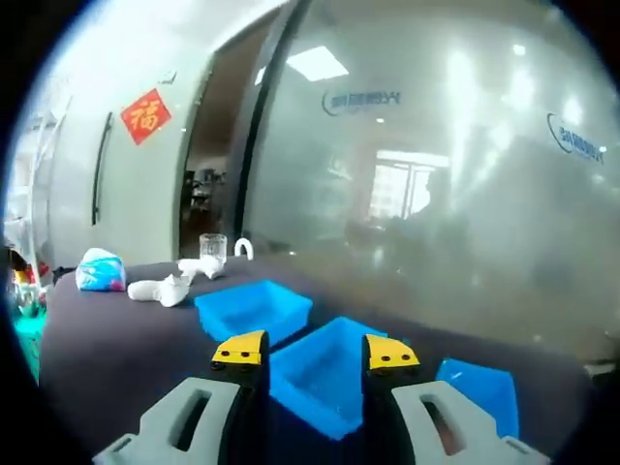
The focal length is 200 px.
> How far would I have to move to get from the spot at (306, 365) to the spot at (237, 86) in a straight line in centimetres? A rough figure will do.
128 cm
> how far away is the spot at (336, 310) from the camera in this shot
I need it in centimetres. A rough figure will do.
42 cm
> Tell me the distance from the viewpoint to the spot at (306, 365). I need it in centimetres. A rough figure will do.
24 cm
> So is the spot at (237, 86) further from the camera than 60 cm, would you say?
yes
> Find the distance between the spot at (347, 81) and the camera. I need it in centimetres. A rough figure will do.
47 cm
